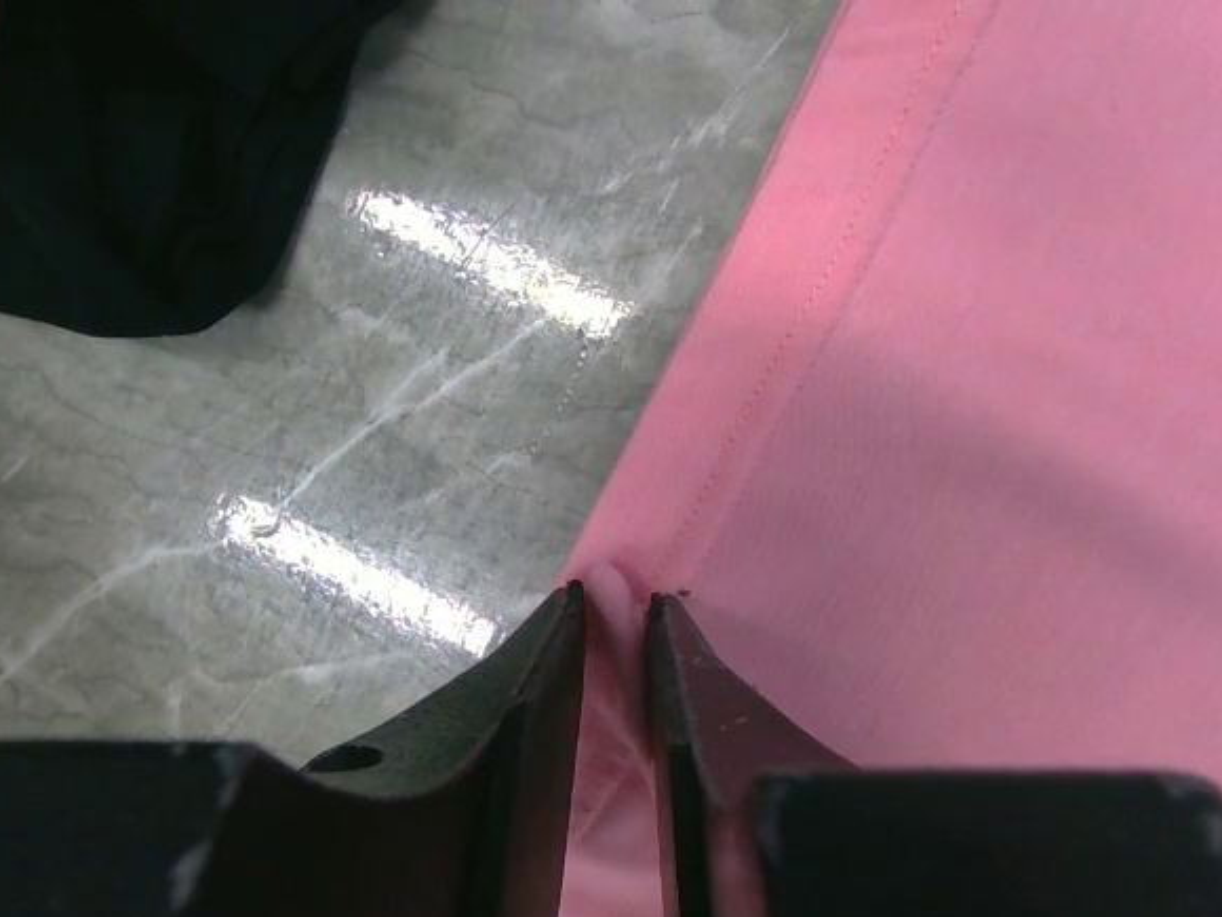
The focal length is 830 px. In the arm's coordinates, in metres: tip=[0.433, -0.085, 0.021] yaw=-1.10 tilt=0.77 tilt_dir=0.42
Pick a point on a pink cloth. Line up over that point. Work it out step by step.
Pink cloth: at (972, 464)
Spot straight below the gripper: (615, 606)
Offset right in the image ≈ 0.064 m
Offset up in the image ≈ 0.027 m
Image right, in the arm's axes = (cos(yaw), sin(yaw)) = (cos(-1.10), sin(-1.10)) = (0.454, -0.891)
Image up, in the arm's axes = (-sin(yaw), cos(yaw)) = (0.891, 0.454)
Move = offset right * image right + offset up * image up = 0.064 * (0.454, -0.891) + 0.027 * (0.891, 0.454) = (0.053, -0.045) m
New position = tip + move = (0.433, -0.085) + (0.053, -0.045) = (0.486, -0.130) m
Length of the move = sqrt(0.053^2 + (-0.045)^2) = 0.070 m
Lined up before the move (within 0.02 m)? 0.070 >= 0.02, so no
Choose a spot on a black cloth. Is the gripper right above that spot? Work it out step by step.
Black cloth: at (156, 131)
Spot straight below the gripper: (615, 606)
Offset right in the image ≈ -0.072 m
Offset up in the image ≈ 0.077 m
Image right, in the arm's axes = (cos(yaw), sin(yaw)) = (cos(-1.10), sin(-1.10)) = (0.454, -0.891)
Image up, in the arm's axes = (-sin(yaw), cos(yaw)) = (0.891, 0.454)
Move = offset right * image right + offset up * image up = -0.072 * (0.454, -0.891) + 0.077 * (0.891, 0.454) = (0.036, 0.099) m
New position = tip + move = (0.433, -0.085) + (0.036, 0.099) = (0.469, 0.014) m
Length of the move = sqrt(0.036^2 + 0.099^2) = 0.105 m
Lined up (within 0.02 m)? 0.105 >= 0.02, so no
